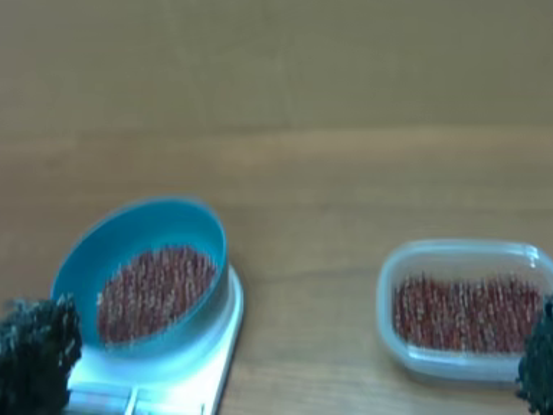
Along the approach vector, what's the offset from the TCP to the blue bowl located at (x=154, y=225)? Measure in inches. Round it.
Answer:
Around 14 inches to go.
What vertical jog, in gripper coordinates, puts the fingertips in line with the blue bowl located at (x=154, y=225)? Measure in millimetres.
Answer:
You'd move 211 millimetres down.
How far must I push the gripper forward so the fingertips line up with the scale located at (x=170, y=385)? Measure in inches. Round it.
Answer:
About 9 inches, forward only.
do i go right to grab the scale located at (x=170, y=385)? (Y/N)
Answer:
N
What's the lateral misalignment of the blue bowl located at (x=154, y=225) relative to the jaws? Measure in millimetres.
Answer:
170 millimetres left, more or less.
